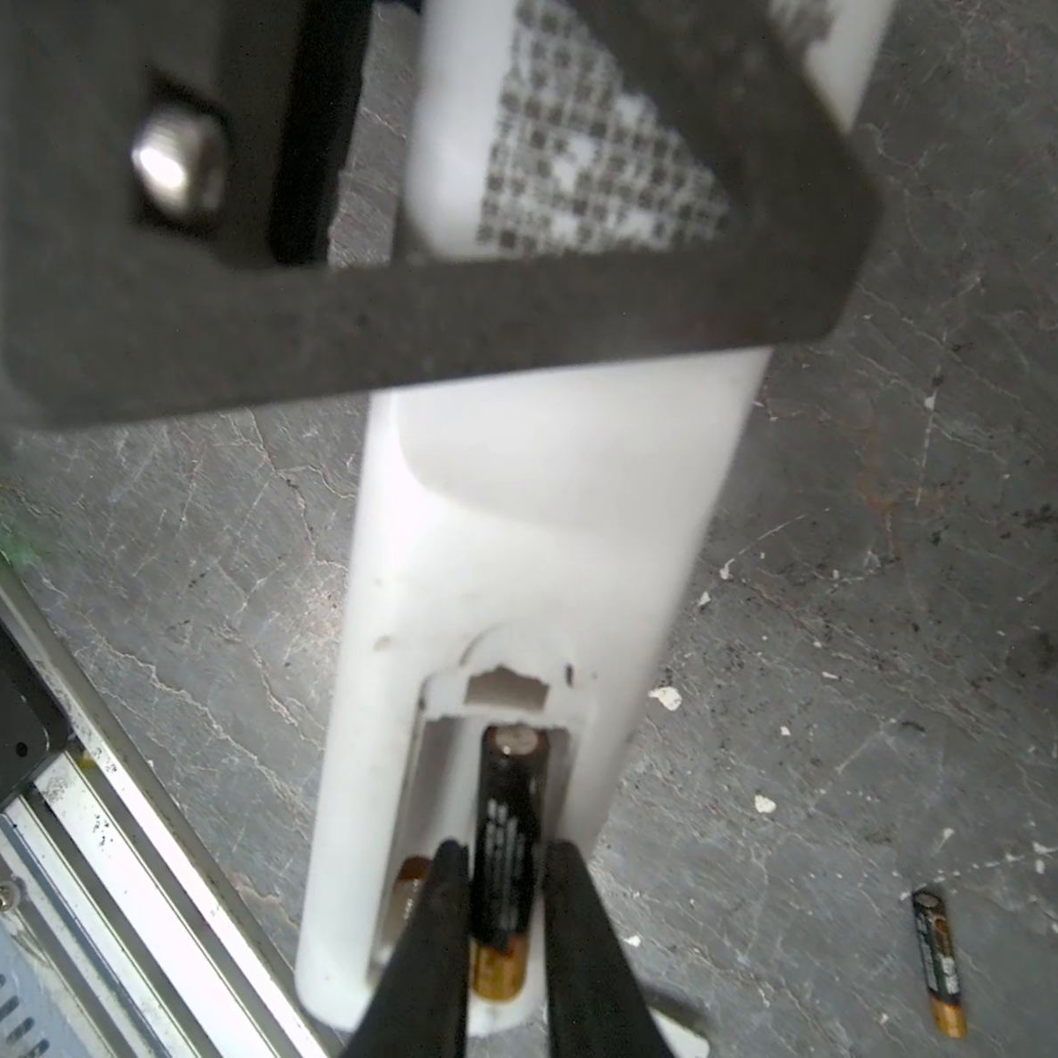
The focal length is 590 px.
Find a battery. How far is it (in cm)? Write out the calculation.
Location: (514, 747)
Edges: (498, 1001), (516, 725)
Apparent span = √((516 - 498)² + (1001 - 725)²) = 277 px
True span ≈ 4.1 cm
Distance from the camera = focal length · true span / apparent span = 590 · 4.1 / 277 = 8.7 cm
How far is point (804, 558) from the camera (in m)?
0.225
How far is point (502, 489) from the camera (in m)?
0.072
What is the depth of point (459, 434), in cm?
7.0
